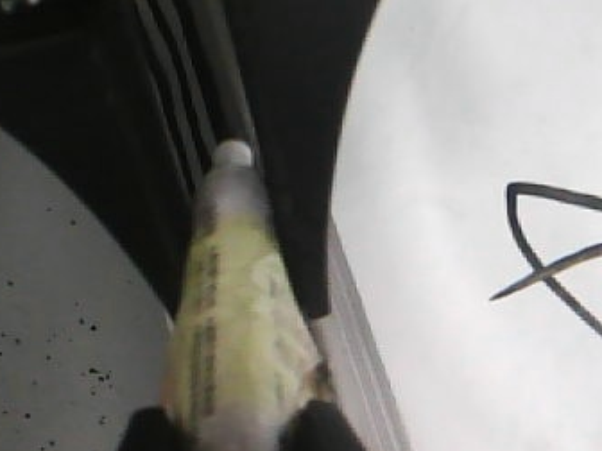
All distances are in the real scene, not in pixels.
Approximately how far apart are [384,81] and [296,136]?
16.9 centimetres

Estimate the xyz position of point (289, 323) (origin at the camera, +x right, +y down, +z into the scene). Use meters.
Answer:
(-0.002, 0.014, 0.128)

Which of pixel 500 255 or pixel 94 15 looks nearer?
pixel 94 15

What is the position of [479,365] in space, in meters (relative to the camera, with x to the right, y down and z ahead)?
(0.053, 0.042, 0.269)

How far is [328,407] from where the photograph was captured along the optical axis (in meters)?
0.119

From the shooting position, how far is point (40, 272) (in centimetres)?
110.4

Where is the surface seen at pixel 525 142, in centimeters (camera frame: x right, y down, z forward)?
(6.6, -2.5, 26.7)

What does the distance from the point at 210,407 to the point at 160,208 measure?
0.038 metres

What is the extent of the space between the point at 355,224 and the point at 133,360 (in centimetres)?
84.8

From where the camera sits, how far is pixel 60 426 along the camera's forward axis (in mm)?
1041

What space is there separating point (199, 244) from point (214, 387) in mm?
34

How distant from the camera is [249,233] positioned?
13.9 centimetres

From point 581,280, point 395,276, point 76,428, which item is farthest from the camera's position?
point 76,428

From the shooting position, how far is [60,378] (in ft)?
3.484

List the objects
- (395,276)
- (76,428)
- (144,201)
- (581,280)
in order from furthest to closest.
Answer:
(76,428), (395,276), (581,280), (144,201)

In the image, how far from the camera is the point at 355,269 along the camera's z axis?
294mm

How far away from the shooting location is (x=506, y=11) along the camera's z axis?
27.4 centimetres

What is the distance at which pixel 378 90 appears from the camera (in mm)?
295

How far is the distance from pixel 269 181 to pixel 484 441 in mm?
160

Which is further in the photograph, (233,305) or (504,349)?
(504,349)

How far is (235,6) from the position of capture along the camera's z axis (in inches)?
4.53

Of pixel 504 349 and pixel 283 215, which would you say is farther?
pixel 504 349

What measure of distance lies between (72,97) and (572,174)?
0.177m
